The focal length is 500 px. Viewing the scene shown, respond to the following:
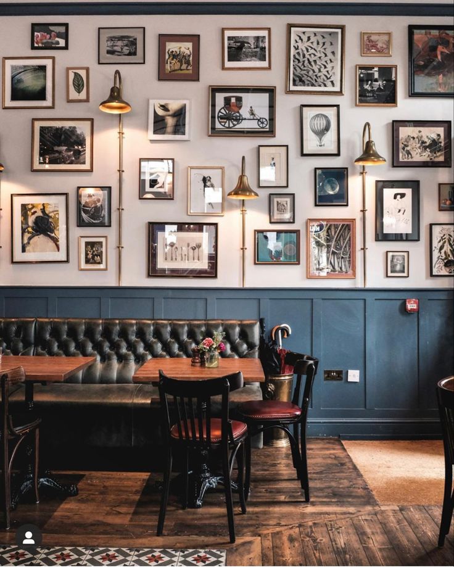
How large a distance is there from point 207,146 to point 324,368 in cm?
259

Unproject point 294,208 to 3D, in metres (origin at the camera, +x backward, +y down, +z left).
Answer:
(-5.24, -0.78, -0.70)

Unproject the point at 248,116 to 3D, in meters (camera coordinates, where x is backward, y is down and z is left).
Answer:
(-5.25, -1.73, -0.23)

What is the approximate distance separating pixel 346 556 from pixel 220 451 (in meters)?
1.57

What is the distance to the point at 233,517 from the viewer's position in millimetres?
3018

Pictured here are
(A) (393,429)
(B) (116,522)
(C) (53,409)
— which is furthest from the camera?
(A) (393,429)

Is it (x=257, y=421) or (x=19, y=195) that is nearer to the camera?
(x=257, y=421)

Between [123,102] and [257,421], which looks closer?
[257,421]

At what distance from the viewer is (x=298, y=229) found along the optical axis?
5.25 meters

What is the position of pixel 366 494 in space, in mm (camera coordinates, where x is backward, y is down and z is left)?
(-3645, 1524, -1005)

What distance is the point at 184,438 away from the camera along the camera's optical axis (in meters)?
3.12

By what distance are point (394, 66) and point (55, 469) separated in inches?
200

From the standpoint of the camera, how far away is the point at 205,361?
3854 mm

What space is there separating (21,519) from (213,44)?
464 centimetres

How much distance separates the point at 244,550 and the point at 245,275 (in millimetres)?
2880

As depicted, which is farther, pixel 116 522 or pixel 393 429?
pixel 393 429

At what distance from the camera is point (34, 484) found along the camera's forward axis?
3521mm

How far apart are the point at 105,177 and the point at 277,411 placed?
3.07m

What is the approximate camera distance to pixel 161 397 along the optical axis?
10.0 feet

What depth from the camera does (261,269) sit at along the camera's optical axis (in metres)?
5.25

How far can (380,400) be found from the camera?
16.9 ft

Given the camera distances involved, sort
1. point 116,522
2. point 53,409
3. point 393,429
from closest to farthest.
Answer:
point 116,522 < point 53,409 < point 393,429

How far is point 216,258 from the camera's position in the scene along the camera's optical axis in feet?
17.2
